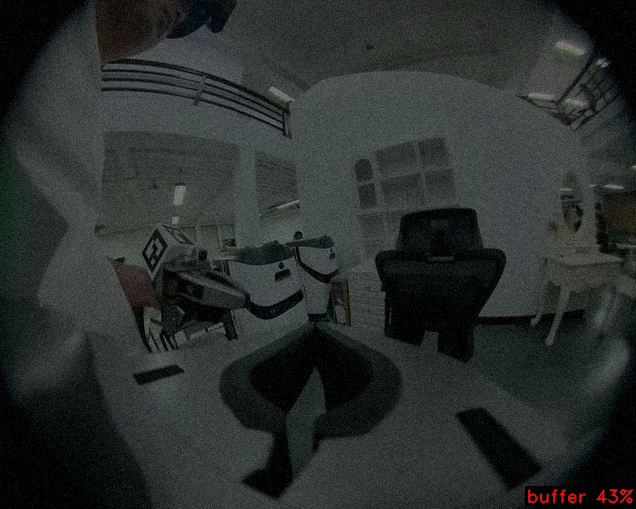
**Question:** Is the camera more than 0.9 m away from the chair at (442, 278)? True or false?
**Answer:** false

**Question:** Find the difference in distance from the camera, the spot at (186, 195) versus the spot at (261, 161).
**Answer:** about 0.68 m

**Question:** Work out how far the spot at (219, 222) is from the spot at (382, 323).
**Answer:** about 7.00 m

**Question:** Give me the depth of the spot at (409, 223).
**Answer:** about 0.56 m

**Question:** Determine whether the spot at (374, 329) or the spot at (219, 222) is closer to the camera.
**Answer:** the spot at (374, 329)

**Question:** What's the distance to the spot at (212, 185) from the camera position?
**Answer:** about 2.86 m

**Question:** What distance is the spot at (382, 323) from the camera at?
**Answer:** about 1.18 m

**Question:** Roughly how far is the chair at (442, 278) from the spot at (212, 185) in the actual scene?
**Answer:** about 4.10 m

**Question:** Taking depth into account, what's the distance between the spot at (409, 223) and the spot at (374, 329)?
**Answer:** about 1.07 m

